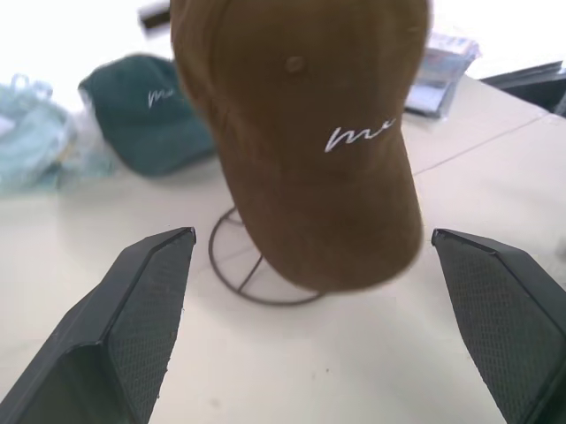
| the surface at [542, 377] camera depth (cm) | 6.1 |
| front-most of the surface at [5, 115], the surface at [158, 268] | surface at [158, 268] |
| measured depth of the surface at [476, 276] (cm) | 8.2 |
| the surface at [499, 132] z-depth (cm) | 58.6 |
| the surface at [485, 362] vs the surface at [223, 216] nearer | surface at [485, 362] |
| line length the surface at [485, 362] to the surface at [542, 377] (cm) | 1.7 |
